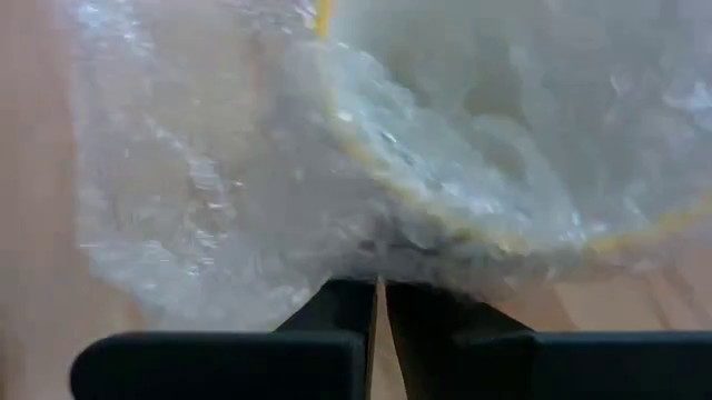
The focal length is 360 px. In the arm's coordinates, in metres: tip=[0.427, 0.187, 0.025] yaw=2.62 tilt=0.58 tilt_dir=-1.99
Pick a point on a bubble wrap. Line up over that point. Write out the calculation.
Bubble wrap: pixel (374, 267)
Where the gripper would land: (389, 267)
Offset right in the picture ≈ -0.004 m
Offset up in the picture ≈ -0.002 m
Picture right, in the arm's axes = (cos(yaw), sin(yaw)) = (cos(2.62), sin(2.62)) = (-0.867, 0.498)
Picture up, in the arm's axes = (-sin(yaw), cos(yaw)) = (-0.498, -0.867)
Move = offset right * picture right + offset up * picture up = -0.004 * (-0.867, 0.498) + (-0.002) * (-0.498, -0.867) = (0.004, 0.000) m
Target = tip + move = (0.427, 0.187) + (0.004, 0.000) = (0.431, 0.187) m
Length of the move = sqrt(0.004^2 + 0.000^2) = 0.004 m
Lined up to begin with (within 0.02 m)? 0.004 < 0.02, so yes
